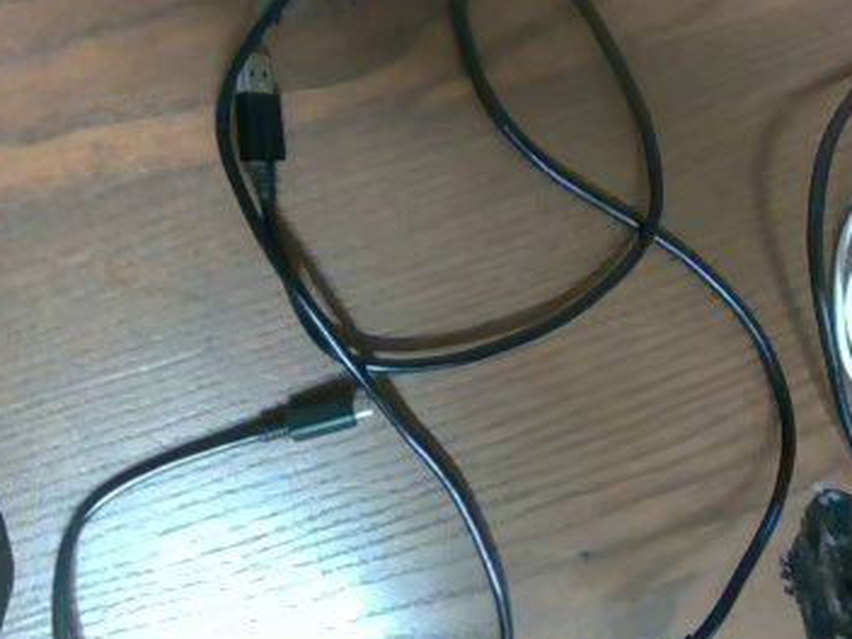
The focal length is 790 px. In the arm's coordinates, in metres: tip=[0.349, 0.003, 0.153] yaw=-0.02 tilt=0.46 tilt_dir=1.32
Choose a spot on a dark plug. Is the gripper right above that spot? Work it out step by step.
Dark plug: pixel (255, 117)
Spot straight below the gripper: (333, 411)
Offset right in the image ≈ -0.026 m
Offset up in the image ≈ 0.093 m
Image right, in the arm's axes = (cos(yaw), sin(yaw)) = (cos(-0.02), sin(-0.02)) = (1.000, -0.020)
Image up, in the arm's axes = (-sin(yaw), cos(yaw)) = (0.020, 1.000)
Move = offset right * image right + offset up * image up = -0.026 * (1.000, -0.020) + 0.093 * (0.020, 1.000) = (-0.024, 0.094) m
New position = tip + move = (0.349, 0.003) + (-0.024, 0.094) = (0.325, 0.097) m
Length of the move = sqrt((-0.024)^2 + 0.094^2) = 0.097 m
Lined up (within 0.02 m)? 0.097 >= 0.02, so no
